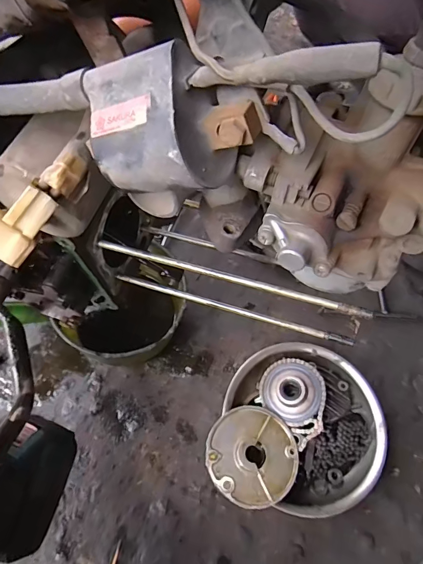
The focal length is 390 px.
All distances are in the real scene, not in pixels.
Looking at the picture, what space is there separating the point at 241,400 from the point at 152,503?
169 mm

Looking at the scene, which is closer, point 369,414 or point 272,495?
point 272,495

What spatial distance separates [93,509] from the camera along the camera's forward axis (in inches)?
19.02

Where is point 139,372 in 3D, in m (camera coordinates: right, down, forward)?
(-0.103, 0.130, 0.562)

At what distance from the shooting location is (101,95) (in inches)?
5.13

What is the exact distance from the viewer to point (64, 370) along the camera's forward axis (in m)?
0.556

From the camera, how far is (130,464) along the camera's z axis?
19.98 inches

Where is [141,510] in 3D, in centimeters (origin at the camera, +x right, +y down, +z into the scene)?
(-8.6, 28.3, 48.4)

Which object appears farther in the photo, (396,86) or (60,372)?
(60,372)

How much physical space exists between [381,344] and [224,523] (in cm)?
34.9

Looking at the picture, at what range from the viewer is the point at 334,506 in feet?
1.560

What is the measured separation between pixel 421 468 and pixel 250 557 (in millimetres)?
259

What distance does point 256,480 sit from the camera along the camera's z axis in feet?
1.543

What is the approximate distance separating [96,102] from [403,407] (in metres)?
0.598

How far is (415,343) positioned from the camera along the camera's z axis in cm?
61.5

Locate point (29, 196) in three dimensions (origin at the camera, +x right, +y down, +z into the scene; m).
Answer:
(-0.076, -0.036, 0.163)

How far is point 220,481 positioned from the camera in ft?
1.503

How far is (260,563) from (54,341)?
396 millimetres

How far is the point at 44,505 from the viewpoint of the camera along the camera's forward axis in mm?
361

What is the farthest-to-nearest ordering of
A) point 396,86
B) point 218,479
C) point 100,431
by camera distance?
1. point 100,431
2. point 218,479
3. point 396,86

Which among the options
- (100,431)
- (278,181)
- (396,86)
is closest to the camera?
(396,86)

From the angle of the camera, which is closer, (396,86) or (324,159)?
(396,86)

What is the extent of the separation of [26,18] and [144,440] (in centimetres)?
49.4
